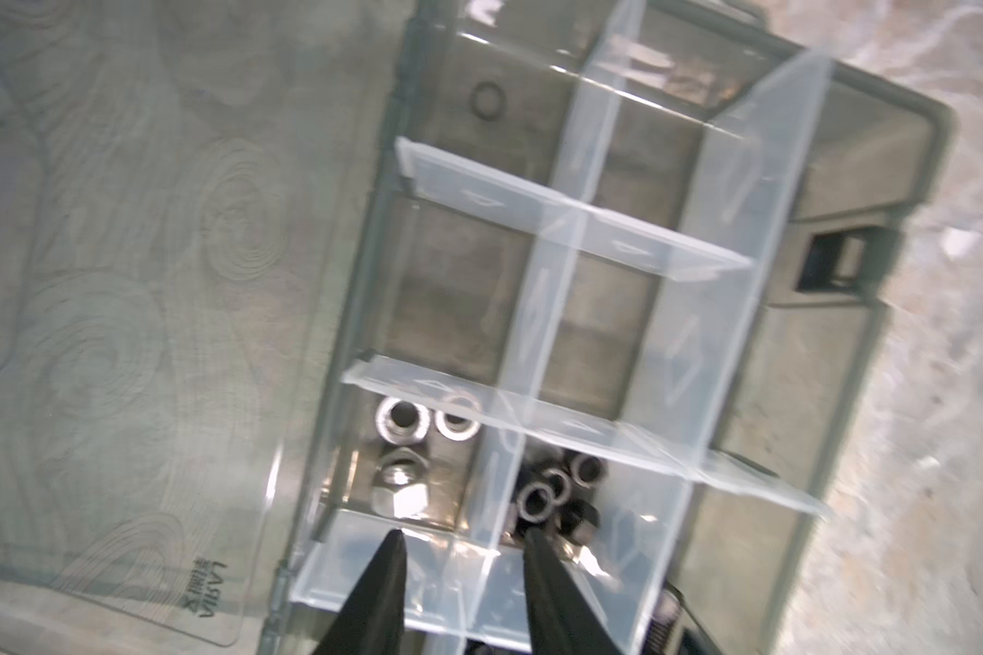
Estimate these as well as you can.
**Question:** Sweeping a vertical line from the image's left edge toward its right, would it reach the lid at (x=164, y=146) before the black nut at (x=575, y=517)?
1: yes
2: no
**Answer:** 1

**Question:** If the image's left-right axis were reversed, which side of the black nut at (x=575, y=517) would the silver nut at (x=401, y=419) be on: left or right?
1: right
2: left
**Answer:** 1

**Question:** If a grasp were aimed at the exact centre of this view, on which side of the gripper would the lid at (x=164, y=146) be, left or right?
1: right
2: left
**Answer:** 2

